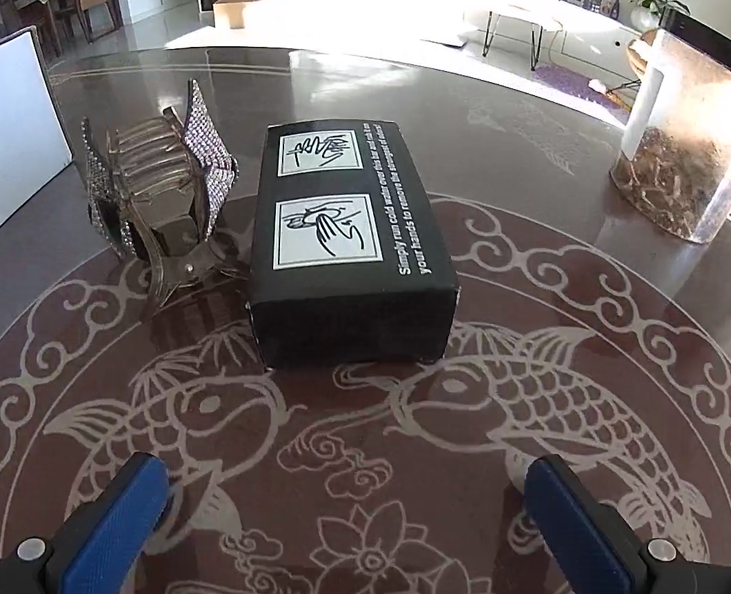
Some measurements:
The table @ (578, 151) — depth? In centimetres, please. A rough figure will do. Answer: About 25 centimeters.
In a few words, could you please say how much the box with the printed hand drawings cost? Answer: Sorry, the photo can't show that.
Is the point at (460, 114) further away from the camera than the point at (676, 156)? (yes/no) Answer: Yes.
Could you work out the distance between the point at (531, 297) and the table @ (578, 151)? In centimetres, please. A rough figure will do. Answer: About 16 centimeters.
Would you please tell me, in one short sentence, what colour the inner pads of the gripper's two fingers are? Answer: The inner pads of the gripper's fingers are blue.
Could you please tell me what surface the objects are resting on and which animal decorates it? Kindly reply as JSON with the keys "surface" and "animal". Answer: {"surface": "table", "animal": "fish"}
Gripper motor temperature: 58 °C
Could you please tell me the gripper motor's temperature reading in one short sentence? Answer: The gripper motor's temperature reads 58 °C.
